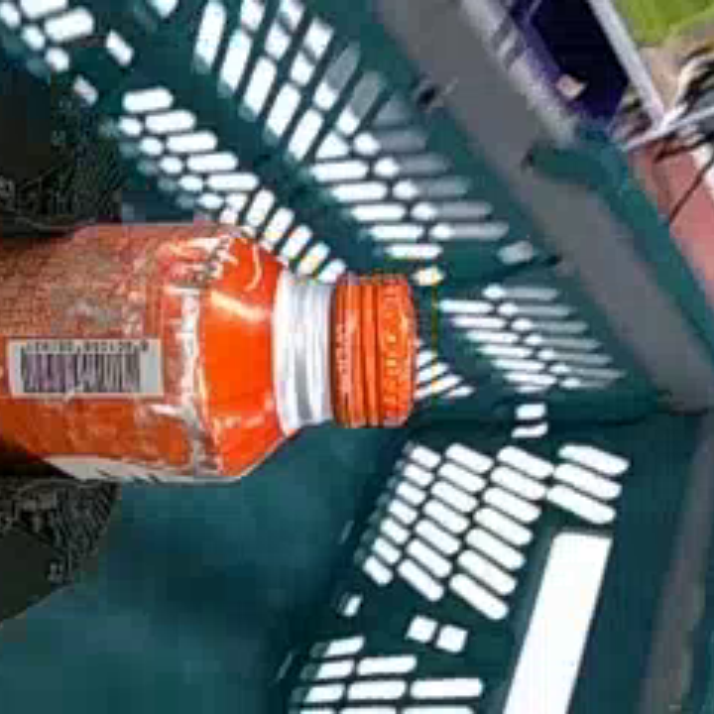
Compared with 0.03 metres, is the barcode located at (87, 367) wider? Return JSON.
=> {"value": false}
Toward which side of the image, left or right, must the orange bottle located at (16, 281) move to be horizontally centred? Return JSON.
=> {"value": "right"}
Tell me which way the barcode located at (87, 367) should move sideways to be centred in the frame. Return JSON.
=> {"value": "right"}
